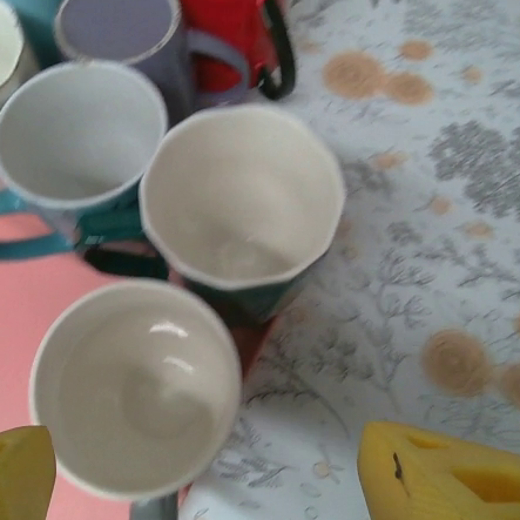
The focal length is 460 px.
The arm's lateral step to align the jaws with the cream mug located at (136,390) is 1.5 in left.
The forward distance from the fingertips along the gripper's pointing direction to the cream mug located at (136,390) is 5.5 in.
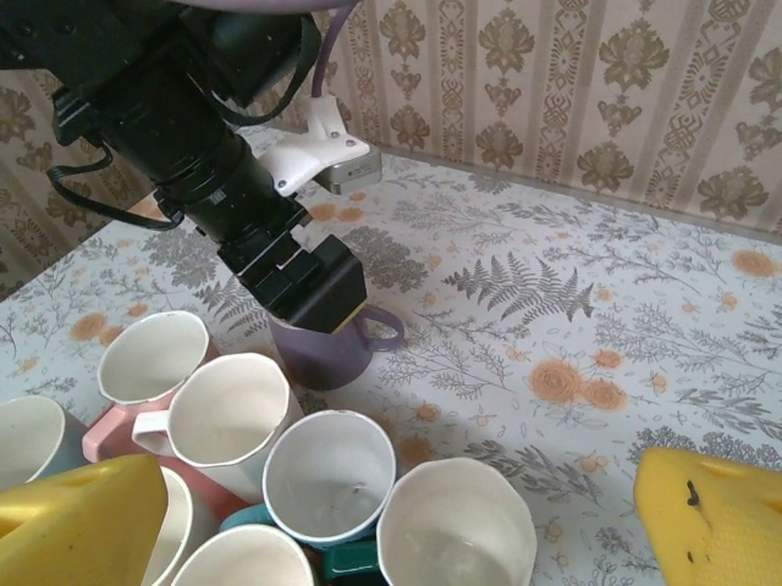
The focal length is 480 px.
The arm's lateral step to align the jaws with the purple mug located at (320,348) is 2.4 in left.
The forward distance from the fingertips along the gripper's pointing direction to the purple mug located at (320,348) is 10.9 in.
